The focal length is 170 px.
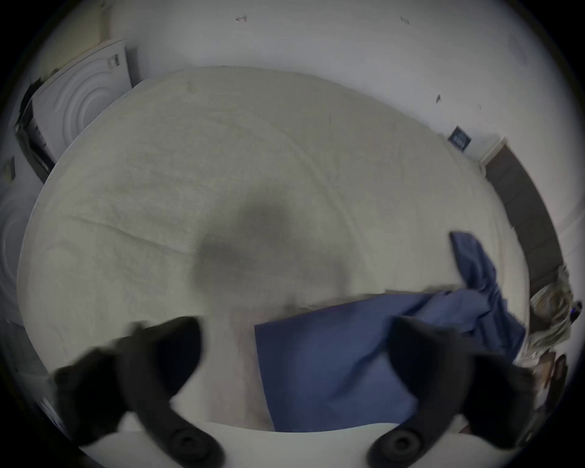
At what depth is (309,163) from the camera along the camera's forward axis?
0.232m

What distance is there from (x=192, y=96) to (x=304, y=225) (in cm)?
43.4

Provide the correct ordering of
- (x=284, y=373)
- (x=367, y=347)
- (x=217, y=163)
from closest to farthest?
(x=284, y=373), (x=367, y=347), (x=217, y=163)

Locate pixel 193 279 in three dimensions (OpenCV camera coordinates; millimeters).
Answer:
(-93, 42, 143)

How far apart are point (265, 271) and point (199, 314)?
0.246 ft

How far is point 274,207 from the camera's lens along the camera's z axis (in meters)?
0.191

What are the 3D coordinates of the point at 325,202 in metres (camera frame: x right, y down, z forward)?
(0.040, -0.039, 0.206)

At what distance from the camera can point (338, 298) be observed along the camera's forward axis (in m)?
0.160

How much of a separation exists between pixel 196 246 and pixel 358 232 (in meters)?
0.179

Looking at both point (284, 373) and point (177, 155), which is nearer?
point (284, 373)

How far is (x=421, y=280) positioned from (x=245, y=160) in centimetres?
28.6

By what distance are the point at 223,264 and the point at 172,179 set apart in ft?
0.451

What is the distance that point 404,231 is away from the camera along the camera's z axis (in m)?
0.215

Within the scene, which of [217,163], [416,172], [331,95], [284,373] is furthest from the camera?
[331,95]

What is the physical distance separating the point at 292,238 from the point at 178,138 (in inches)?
9.80

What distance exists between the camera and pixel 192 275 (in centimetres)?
14.4

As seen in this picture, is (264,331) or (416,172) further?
(416,172)

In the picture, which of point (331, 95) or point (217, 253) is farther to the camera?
point (331, 95)

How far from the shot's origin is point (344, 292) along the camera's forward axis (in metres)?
0.164

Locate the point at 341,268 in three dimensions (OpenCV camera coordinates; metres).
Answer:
(0.050, 0.035, 0.174)

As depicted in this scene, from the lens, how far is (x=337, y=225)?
0.196 m

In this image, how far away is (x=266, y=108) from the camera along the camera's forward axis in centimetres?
29.0

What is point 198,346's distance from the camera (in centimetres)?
7.2
